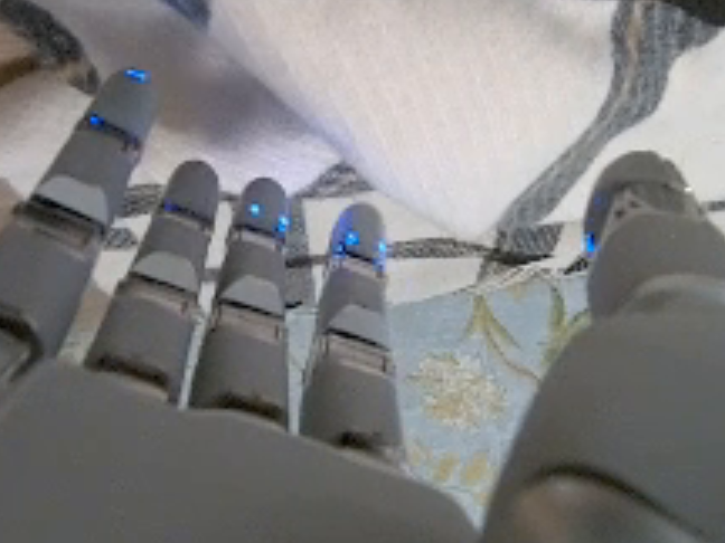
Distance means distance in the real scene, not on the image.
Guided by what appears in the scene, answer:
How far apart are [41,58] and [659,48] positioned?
19.4 centimetres

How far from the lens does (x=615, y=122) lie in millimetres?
255

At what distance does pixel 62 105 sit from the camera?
23.1 centimetres

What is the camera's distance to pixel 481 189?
0.25 meters

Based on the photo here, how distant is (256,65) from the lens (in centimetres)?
18.9

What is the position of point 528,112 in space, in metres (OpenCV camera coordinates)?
(0.049, -0.045, 0.226)

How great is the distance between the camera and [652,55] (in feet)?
0.77

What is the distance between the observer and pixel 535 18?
0.20 m

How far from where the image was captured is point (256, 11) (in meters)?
0.18

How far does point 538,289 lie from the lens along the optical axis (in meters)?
0.78

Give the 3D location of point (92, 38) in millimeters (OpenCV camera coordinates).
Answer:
(-73, -58, 194)

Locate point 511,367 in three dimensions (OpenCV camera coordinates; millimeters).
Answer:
(145, 86, 756)

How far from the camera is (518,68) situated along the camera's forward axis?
0.21 m
